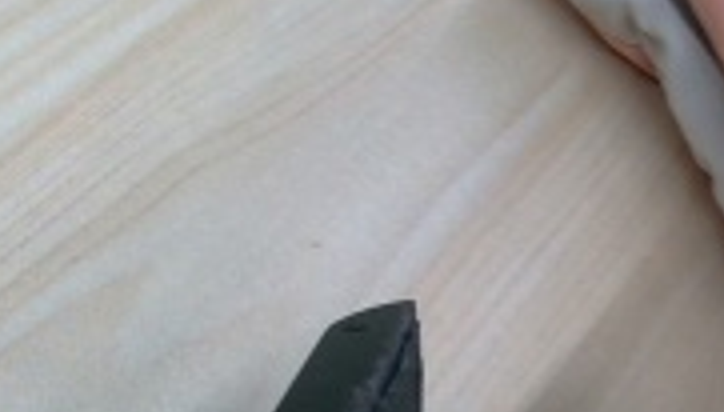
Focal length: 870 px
[request] Pick the nearer of the spot at pixel [94, 306] and the spot at pixel [518, 54].
(a) the spot at pixel [518, 54]
(b) the spot at pixel [94, 306]
[reply] b
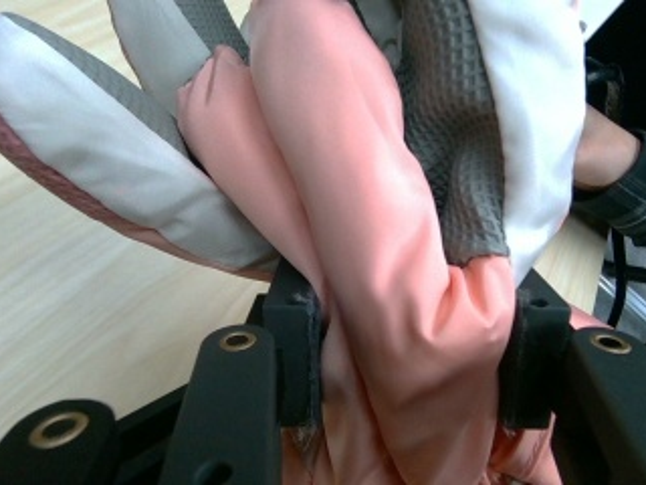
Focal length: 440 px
[request] Pick the nearer of the spot at pixel [172, 354] and the spot at pixel [404, 259].
(a) the spot at pixel [172, 354]
(b) the spot at pixel [404, 259]
[reply] b
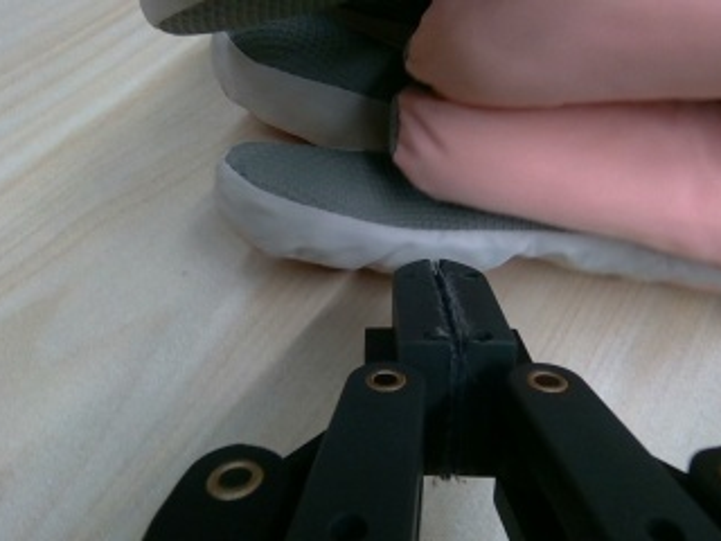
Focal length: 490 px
[request] Pick the nearer of the spot at pixel [294, 185] and the spot at pixel [75, 346].
(a) the spot at pixel [294, 185]
(b) the spot at pixel [75, 346]
[reply] a
